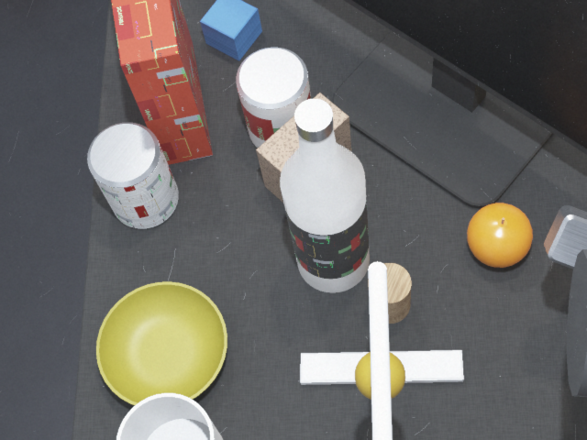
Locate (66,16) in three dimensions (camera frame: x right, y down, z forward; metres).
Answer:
(-0.488, -0.439, 2.279)

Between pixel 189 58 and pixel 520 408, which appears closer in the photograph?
pixel 520 408

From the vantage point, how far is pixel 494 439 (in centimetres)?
102.0

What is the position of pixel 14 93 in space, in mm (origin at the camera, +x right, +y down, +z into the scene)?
(-582, -263, 2208)

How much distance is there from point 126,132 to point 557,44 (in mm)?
429

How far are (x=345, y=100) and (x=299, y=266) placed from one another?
0.210 meters

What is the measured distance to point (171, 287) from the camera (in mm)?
1084

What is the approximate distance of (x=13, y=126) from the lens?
217.5 cm

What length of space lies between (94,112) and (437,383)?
51.56 inches

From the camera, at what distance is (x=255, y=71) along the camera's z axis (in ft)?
3.562

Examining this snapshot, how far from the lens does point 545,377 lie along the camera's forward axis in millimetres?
1041

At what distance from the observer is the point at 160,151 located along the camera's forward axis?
1066mm

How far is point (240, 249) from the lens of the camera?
1125 millimetres

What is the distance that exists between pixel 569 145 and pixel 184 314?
1.473ft

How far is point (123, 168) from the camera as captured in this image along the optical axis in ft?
3.452

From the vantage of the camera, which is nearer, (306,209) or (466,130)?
(306,209)
